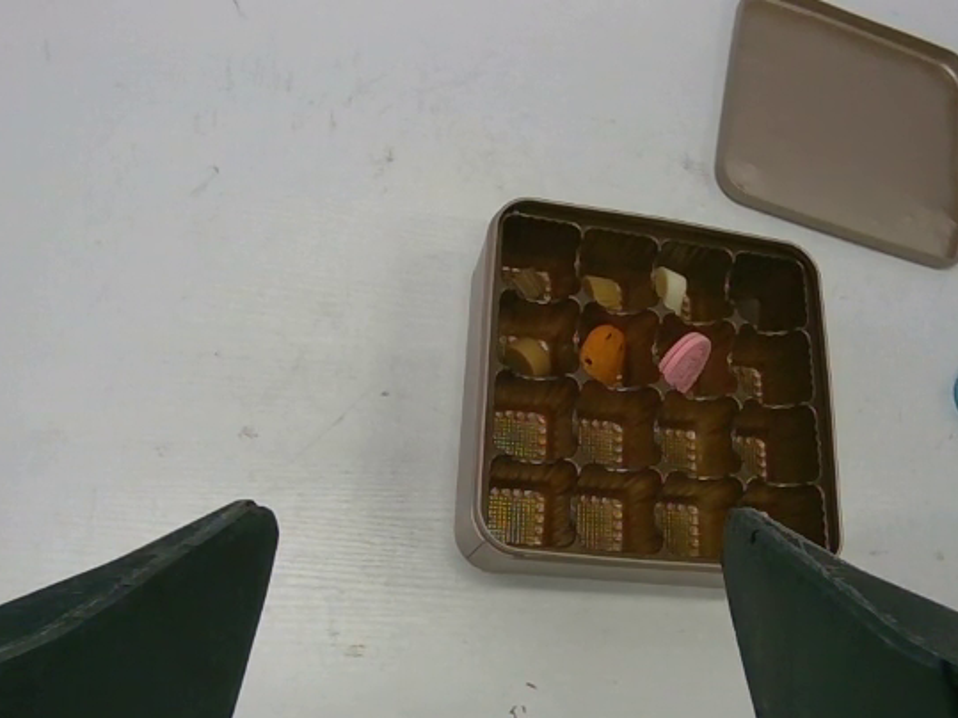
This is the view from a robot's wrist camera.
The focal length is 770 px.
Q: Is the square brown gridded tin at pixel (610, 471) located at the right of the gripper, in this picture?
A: yes
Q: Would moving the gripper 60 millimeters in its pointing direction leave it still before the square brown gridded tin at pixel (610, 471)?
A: yes
